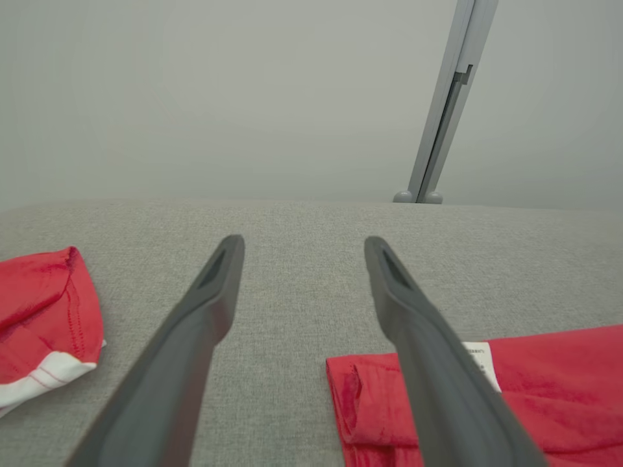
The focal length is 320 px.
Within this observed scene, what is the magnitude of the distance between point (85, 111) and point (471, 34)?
71.9 centimetres

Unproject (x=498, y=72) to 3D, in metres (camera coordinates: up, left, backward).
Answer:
(0.301, -0.350, -0.573)

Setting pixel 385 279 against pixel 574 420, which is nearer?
pixel 385 279

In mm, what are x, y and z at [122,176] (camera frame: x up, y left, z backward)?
(121, 398, -662)

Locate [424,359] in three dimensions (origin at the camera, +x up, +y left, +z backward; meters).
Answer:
(-0.027, -0.024, -0.067)

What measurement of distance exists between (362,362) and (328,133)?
517 mm

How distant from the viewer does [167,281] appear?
253 mm

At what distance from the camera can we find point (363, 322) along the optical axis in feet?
0.745

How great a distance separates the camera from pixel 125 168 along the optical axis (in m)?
0.652

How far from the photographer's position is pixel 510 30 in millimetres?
533

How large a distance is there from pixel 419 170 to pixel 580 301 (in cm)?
47.2

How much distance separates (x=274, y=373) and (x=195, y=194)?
577mm

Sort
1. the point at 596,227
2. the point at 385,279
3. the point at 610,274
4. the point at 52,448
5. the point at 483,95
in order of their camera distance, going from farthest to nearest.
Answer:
the point at 483,95
the point at 596,227
the point at 610,274
the point at 52,448
the point at 385,279

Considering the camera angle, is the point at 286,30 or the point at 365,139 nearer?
the point at 286,30

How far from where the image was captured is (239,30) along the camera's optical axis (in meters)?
0.521

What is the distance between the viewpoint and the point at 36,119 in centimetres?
58.5

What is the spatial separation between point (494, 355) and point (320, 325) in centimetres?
11.3

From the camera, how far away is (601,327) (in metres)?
0.223

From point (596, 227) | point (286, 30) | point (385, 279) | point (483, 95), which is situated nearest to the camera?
point (385, 279)

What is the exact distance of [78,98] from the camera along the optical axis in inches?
22.41

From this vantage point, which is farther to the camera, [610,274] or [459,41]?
[459,41]

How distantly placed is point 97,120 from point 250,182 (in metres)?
0.311

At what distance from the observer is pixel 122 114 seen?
59.0 centimetres
